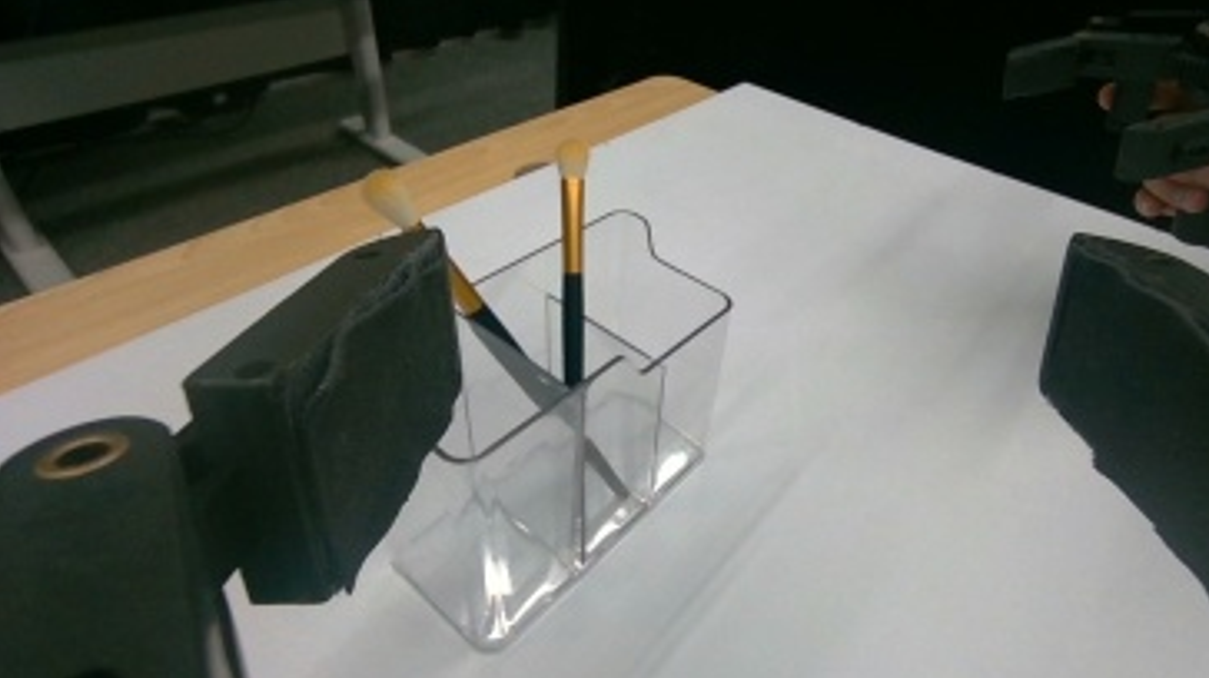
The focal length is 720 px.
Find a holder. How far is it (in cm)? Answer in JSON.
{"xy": [576, 456], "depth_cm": 22.7}
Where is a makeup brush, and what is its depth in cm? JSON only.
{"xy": [386, 191], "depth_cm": 21.3}
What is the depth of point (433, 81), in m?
2.265
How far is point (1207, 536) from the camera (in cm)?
7.5
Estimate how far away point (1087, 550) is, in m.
0.306
